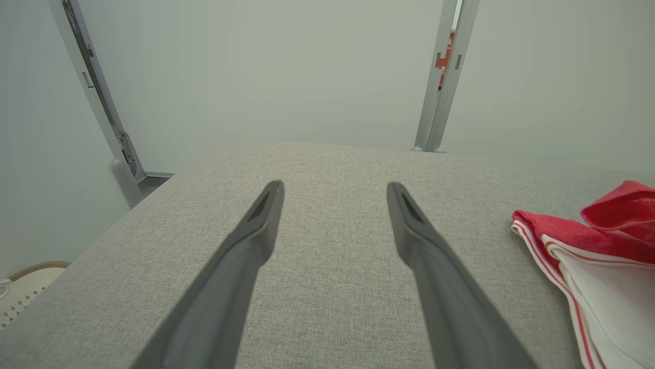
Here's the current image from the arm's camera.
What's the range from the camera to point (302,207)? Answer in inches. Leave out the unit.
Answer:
11.6
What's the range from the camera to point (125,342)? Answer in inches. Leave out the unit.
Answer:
6.8
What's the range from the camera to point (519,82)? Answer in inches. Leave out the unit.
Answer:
25.1
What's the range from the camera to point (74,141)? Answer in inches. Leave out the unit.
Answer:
21.2
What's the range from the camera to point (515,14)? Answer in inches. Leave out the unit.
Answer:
22.2
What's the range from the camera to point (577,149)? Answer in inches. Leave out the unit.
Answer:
27.8
